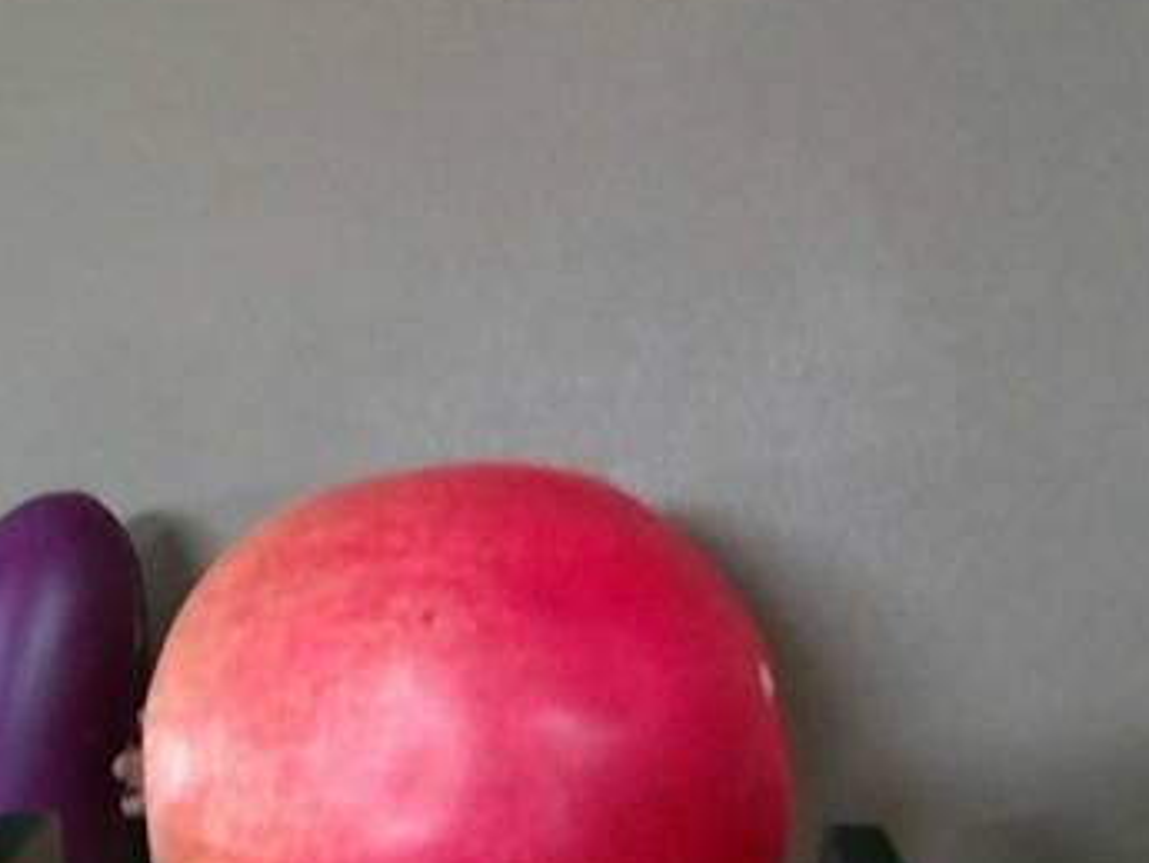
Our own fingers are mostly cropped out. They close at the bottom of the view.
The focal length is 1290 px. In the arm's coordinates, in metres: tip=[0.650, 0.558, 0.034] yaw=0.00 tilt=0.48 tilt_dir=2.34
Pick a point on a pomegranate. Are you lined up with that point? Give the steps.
Pomegranate: at (467, 758)
Spot straight below the gripper: (453, 851)
Error right in the image ≈ 0.014 m
Error up in the image ≈ 0.013 m
Image right, in the arm's axes = (cos(yaw), sin(yaw)) = (cos(0.00), sin(0.00)) = (1.000, 0.000)
Image up, in the arm's axes = (-sin(yaw), cos(yaw)) = (0.000, 1.000)
Move = error right × image right + error up × image up = 0.014 × (1.000, 0.000) + 0.013 × (0.000, 1.000) = (0.014, 0.013) m
New position = tip + move = (0.650, 0.558) + (0.014, 0.013) = (0.664, 0.571) m
Length of the move = √(0.014² + 0.013²) = 0.019 m
Lined up (within 0.02 m)? 0.019 < 0.02, so yes
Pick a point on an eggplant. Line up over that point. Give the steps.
Eggplant: at (21, 684)
Spot straight below the gripper: (453, 851)
Error right in the image ≈ -0.069 m
Error up in the image ≈ 0.021 m
Image right, in the arm's axes = (cos(yaw), sin(yaw)) = (cos(0.00), sin(0.00)) = (1.000, 0.000)
Image up, in the arm's axes = (-sin(yaw), cos(yaw)) = (0.000, 1.000)
Move = error right × image right + error up × image up = -0.069 × (1.000, 0.000) + 0.021 × (0.000, 1.000) = (-0.069, 0.021) m
New position = tip + move = (0.650, 0.558) + (-0.069, 0.021) = (0.581, 0.579) m
Length of the move = √((-0.069)² + 0.021²) = 0.072 m
Lined up before moving (within 0.02 m)? 0.072 ≥ 0.02, so no
